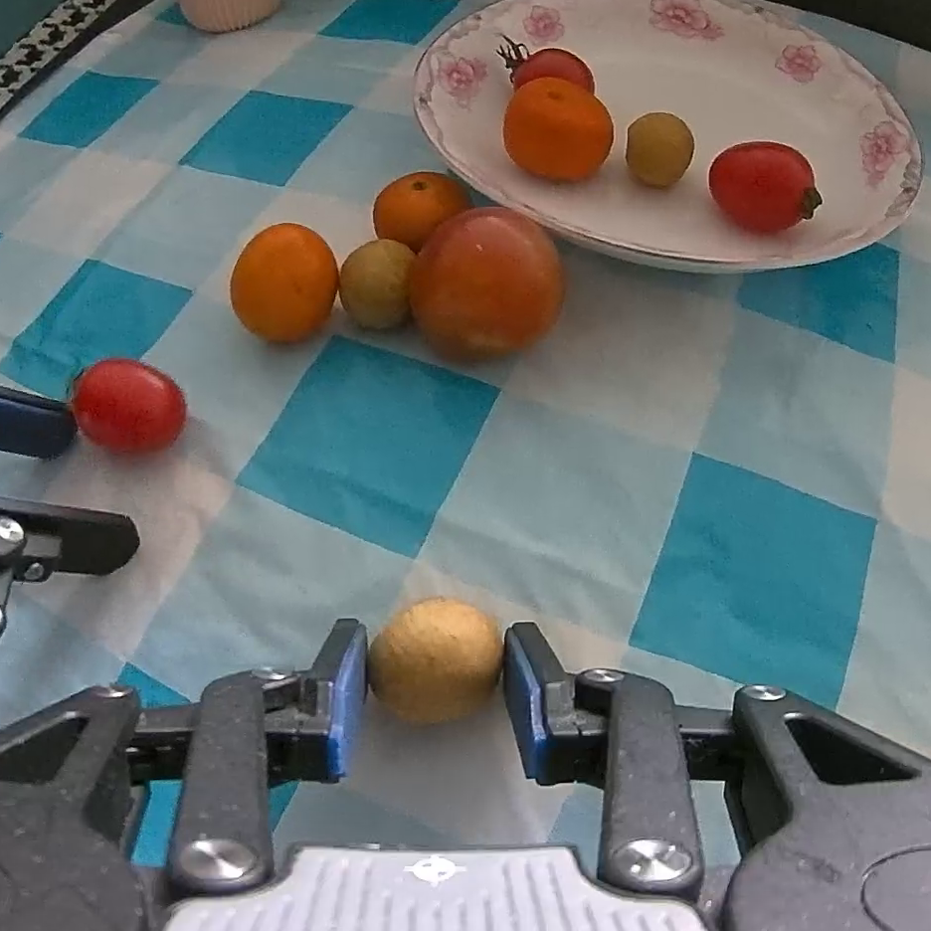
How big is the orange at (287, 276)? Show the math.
True span ~ 3.5 cm
Edge pixels: (258, 336), (311, 230)
Span in the image = sqrt((311 - 258)**2 + (336 - 230)**2) = 119 px
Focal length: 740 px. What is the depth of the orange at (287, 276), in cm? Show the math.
Depth = focal length * true span / span in the image = 740 * 3.5 / 119 = 21.8 cm
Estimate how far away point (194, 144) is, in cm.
28.2
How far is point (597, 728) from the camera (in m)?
0.10
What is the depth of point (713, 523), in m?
0.18
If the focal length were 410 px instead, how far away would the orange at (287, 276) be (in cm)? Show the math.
Depth = focal length * true span / span in the image = 410 * 3.5 / 119 = 12.1 cm
